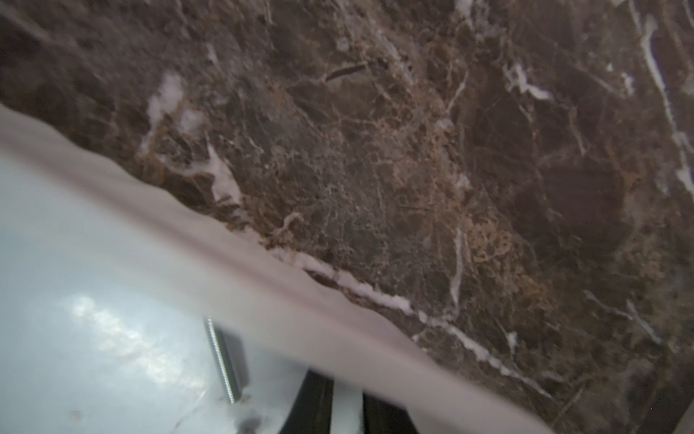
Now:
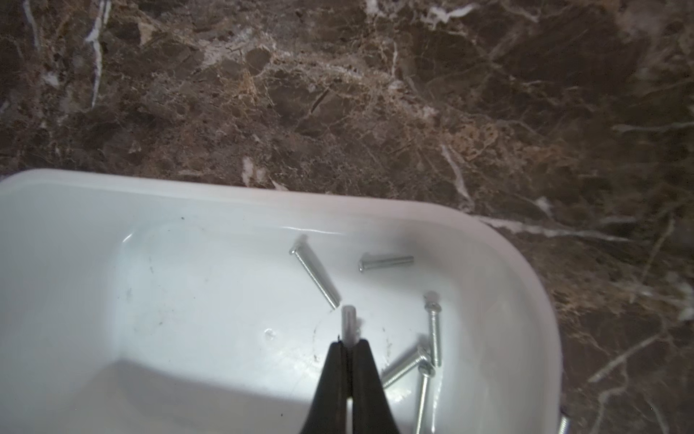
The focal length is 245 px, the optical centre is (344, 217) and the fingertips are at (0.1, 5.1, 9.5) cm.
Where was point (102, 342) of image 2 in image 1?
out of view
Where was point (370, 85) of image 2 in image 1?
[419, 102]
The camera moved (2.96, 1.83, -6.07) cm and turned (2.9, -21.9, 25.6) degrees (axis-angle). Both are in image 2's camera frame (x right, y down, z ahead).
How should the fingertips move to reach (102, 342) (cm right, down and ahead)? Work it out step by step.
In image 1: out of view, so can't triangulate
Estimated depth ≈ 16.7 cm
Right of the camera ≈ -16.6 cm
Down from the camera ≈ 8.0 cm
From the fingertips = (right, down, depth) - fingertips = (-16.6, 8.0, 16.7) - (0.1, 5.1, 9.5) = (-16.7, 2.9, 7.2) cm
Would the fingertips close on that exact spot? no
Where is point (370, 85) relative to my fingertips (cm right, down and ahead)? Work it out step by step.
In image 1: (419, 102)
Lens distortion: small
With the camera's turn undone = (419, 102) rotated by (-2.9, 21.9, -25.6) degrees = (464, 53)
Parallax in x = 464 - 370 = 94 px
Pixels from centre = 464 - 344 = 120 px
Depth = (focal length * move right - pixels from centre * move ahead) / parallax = (245 * 2.96 - 120 * (-6.07)) / 94 = (725.2 - (-728.4)) / 94 = 1453.6 / 94 = 15.5 cm
Right of the camera ≈ 1.7 cm
Down from the camera ≈ -7.9 cm
From the fingertips = (right, down, depth) - fingertips = (1.7, -7.9, 15.5) - (0.1, 5.1, 9.5) = (1.6, -13.0, 6.0) cm
Would the fingertips close on that exact spot? no
